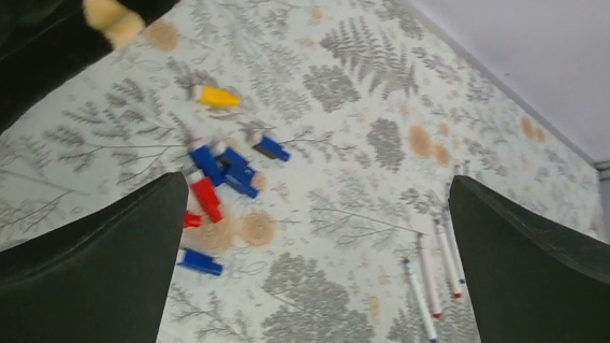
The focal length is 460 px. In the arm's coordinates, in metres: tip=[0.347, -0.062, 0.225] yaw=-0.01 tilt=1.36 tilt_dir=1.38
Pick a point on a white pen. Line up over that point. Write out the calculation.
White pen: pixel (409, 269)
Where the gripper would land: (115, 262)
Gap right in the picture ≈ 0.287 m
Gap up in the picture ≈ 0.020 m
Picture right, in the arm's axes = (cos(yaw), sin(yaw)) = (cos(-0.01), sin(-0.01)) = (1.000, -0.010)
Picture up, in the arm's axes = (-sin(yaw), cos(yaw)) = (0.010, 1.000)
Move = gap right × picture right + gap up × picture up = 0.287 × (1.000, -0.010) + 0.020 × (0.010, 1.000) = (0.287, 0.017) m
New position = tip + move = (0.347, -0.062) + (0.287, 0.017) = (0.634, -0.045) m
Distance to move = √(0.287² + 0.017²) = 0.288 m
Already lined up (within 0.02 m)? 0.288 ≥ 0.02, so no
